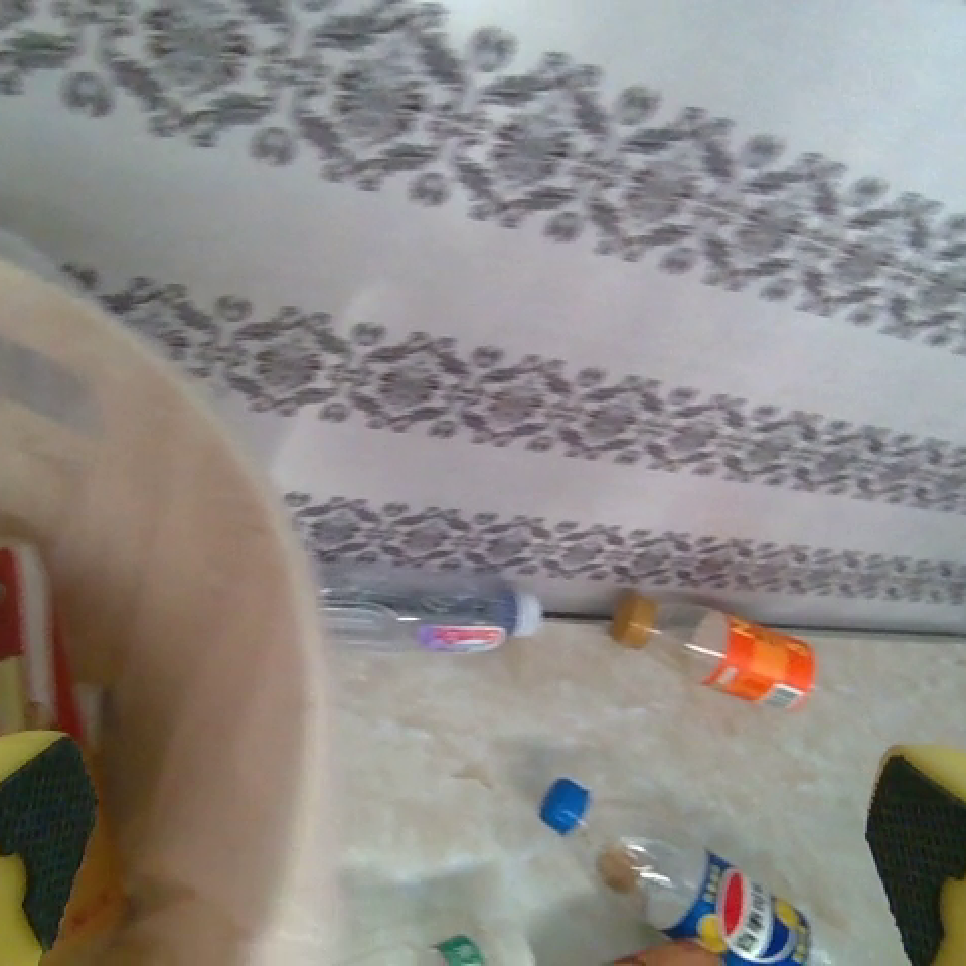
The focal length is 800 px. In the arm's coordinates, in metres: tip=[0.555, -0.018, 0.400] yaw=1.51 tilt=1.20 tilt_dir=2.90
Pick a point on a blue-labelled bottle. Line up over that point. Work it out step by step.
Blue-labelled bottle: at (683, 890)
Where the gripper would land: (294, 921)
Gap right in the image ≈ 0.283 m
Gap up in the image ≈ 0.088 m
Image right, in the arm's axes = (cos(yaw), sin(yaw)) = (cos(1.51), sin(1.51)) = (0.061, 0.998)
Image up, in the arm's axes = (-sin(yaw), cos(yaw)) = (-0.998, 0.061)
Move = gap right × image right + gap up × image up = 0.283 × (0.061, 0.998) + 0.088 × (-0.998, 0.061) = (-0.071, 0.288) m
New position = tip + move = (0.555, -0.018) + (-0.071, 0.288) = (0.484, 0.270) m
Length of the move = √((-0.071)² + 0.288²) = 0.297 m
Lined up before moving (within 0.02 m)? 0.297 ≥ 0.02, so no
